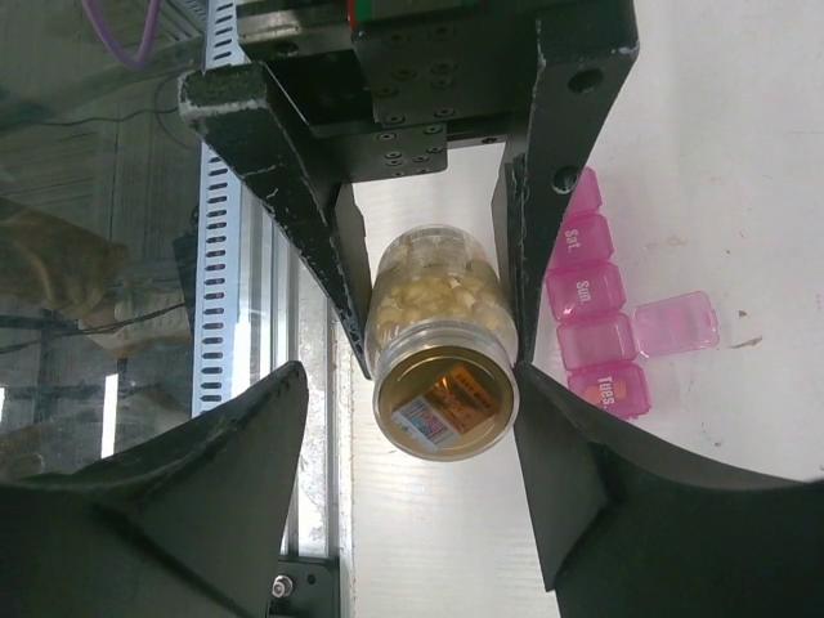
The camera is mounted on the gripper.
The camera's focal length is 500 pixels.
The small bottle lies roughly 2.3 centimeters from the fingertips.
